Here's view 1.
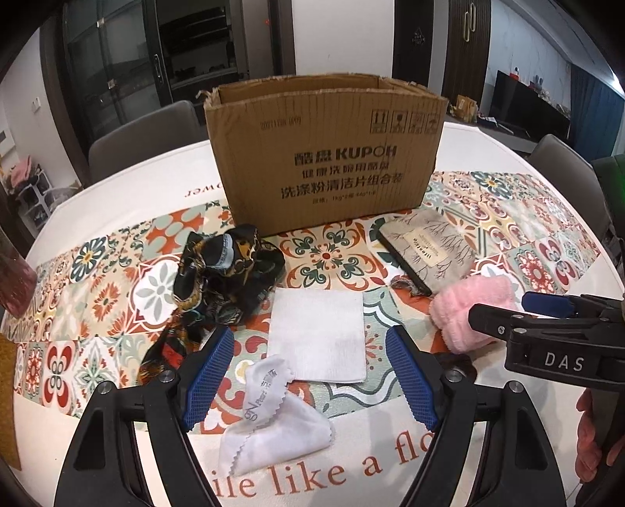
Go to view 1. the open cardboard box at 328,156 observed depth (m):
0.20
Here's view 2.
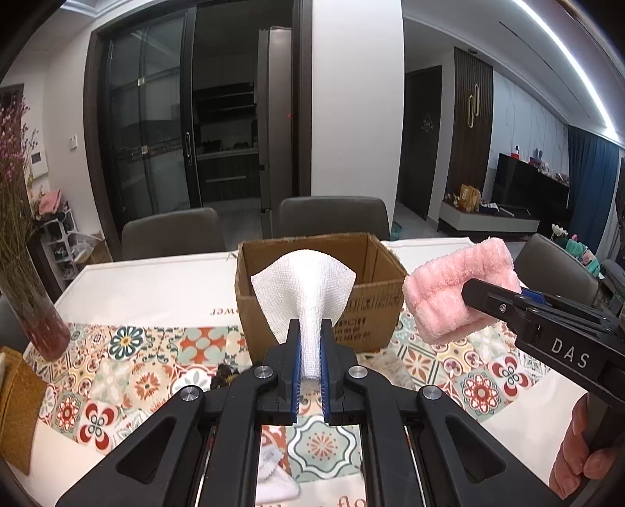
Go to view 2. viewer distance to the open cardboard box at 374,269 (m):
0.42
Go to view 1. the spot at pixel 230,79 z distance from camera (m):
2.24
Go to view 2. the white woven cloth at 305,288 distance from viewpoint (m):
0.13
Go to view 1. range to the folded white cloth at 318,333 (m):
0.19
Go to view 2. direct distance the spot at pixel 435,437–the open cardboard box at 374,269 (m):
0.39
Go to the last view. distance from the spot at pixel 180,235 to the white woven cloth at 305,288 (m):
0.68
